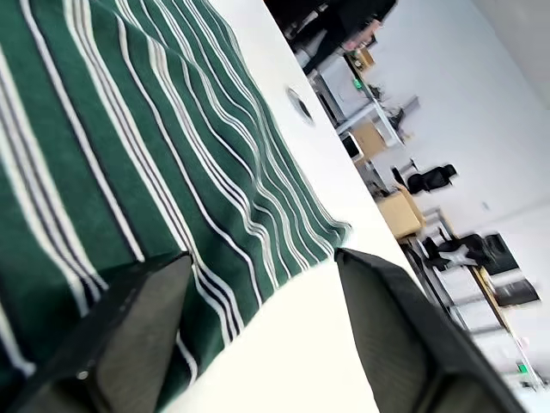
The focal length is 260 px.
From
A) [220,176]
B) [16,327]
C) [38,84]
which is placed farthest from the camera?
[220,176]

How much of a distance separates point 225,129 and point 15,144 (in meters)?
0.11

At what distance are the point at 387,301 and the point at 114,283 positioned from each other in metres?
0.07

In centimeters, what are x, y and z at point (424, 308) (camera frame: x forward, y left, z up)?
(5.8, -3.4, -1.8)

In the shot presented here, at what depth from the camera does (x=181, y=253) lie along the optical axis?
9.7 centimetres

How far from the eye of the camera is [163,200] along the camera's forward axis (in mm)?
107

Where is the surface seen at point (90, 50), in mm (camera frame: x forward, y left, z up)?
(110, 77, 74)

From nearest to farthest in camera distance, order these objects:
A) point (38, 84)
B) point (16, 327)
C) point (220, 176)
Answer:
point (16, 327) → point (38, 84) → point (220, 176)

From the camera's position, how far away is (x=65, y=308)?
0.07m

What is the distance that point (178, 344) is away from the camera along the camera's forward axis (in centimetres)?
8.7

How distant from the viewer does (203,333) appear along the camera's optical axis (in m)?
0.09

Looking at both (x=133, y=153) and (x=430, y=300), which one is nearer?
(x=430, y=300)

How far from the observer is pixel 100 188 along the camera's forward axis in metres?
0.09

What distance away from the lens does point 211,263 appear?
0.11 metres

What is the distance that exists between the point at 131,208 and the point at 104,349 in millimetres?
54

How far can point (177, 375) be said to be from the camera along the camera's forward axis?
0.08m

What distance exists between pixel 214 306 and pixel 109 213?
50mm

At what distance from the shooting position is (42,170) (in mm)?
78

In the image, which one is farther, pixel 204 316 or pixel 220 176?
pixel 220 176

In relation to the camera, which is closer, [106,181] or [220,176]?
[106,181]

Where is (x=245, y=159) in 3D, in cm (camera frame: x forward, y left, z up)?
(16.2, 1.7, 4.1)

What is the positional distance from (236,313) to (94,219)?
0.06m

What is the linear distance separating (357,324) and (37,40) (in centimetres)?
15.2
